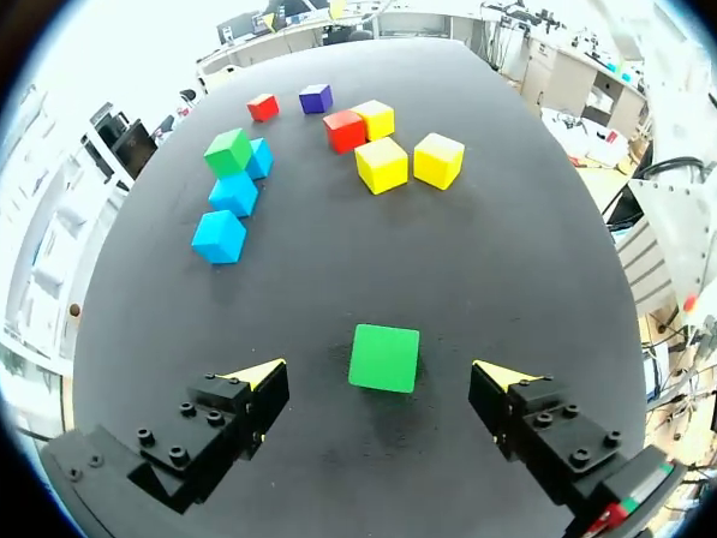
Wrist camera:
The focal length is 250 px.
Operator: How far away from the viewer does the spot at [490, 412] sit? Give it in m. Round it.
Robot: About 0.08 m
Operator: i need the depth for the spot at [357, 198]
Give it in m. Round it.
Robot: About 0.20 m
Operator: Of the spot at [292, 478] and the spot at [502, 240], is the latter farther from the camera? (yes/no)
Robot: Yes
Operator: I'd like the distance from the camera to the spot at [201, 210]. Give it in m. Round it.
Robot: About 0.23 m
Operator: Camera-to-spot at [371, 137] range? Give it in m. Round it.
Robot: About 0.23 m
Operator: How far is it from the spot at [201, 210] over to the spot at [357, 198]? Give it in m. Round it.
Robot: About 0.17 m
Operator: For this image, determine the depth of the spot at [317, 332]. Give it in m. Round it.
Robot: About 0.15 m
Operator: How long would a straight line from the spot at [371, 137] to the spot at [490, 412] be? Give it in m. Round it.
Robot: About 0.24 m
